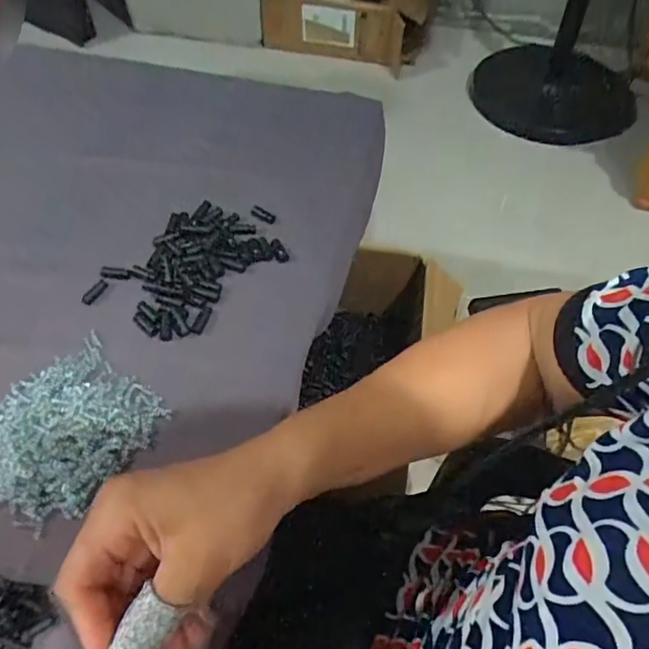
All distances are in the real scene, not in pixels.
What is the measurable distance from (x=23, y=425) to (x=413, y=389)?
10.58 inches

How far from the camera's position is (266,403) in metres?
0.432

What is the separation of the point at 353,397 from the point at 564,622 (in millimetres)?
144

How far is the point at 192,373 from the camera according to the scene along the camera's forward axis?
0.443m

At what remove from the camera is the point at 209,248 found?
0.513 meters

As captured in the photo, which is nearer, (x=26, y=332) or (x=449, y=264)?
(x=26, y=332)

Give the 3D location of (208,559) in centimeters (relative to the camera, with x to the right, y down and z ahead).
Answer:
(-5.4, 11.0, 26.3)

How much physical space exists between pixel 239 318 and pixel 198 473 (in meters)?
0.213

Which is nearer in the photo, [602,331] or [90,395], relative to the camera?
[602,331]

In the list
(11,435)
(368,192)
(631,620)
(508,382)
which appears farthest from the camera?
(368,192)

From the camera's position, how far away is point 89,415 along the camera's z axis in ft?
1.310

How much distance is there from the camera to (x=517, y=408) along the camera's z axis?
361 mm

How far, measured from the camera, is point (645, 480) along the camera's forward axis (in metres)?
0.244

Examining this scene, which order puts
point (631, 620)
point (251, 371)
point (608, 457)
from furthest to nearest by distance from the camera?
point (251, 371) → point (608, 457) → point (631, 620)

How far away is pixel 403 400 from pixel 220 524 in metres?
0.124

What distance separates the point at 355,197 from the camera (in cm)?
83.2

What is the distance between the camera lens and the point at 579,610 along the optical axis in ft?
0.756

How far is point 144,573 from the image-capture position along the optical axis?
29.6 centimetres

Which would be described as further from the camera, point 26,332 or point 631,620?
point 26,332

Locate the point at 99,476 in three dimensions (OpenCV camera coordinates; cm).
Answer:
(-15.3, 10.4, 38.4)

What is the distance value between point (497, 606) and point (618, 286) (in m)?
0.191

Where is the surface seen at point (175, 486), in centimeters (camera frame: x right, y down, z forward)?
(-7.2, 7.9, 27.3)

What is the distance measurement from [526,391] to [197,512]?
0.698 ft
